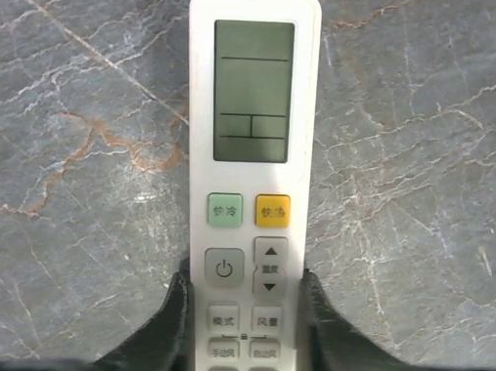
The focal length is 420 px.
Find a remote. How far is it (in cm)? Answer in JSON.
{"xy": [253, 31], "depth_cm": 11.1}
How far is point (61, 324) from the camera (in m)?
0.15
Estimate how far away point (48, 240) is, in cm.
14.5
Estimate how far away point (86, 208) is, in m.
0.14
